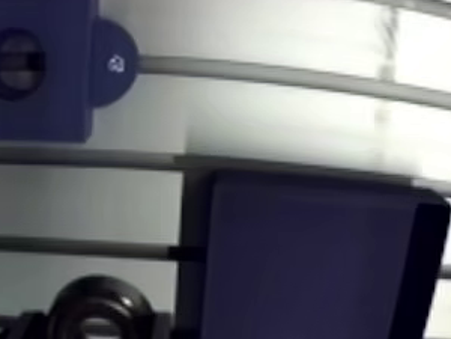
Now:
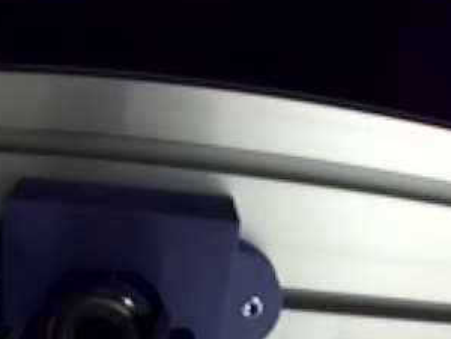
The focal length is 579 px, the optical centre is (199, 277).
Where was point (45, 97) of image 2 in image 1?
out of view
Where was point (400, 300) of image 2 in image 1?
[246, 69]
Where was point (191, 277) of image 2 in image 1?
[63, 29]
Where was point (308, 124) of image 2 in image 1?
out of view
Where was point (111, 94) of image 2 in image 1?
out of view
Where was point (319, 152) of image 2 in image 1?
out of view
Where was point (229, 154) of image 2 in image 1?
out of view
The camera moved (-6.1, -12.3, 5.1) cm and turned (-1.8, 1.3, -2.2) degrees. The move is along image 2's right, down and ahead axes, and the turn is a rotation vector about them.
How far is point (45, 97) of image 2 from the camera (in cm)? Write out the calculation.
In image 1: out of view, so can't triangulate
Depth ≈ 18.1 cm
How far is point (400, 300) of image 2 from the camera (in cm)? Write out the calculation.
In image 1: (246, 69)
Lens distortion: too large to triangulate
Depth ≈ 22.7 cm
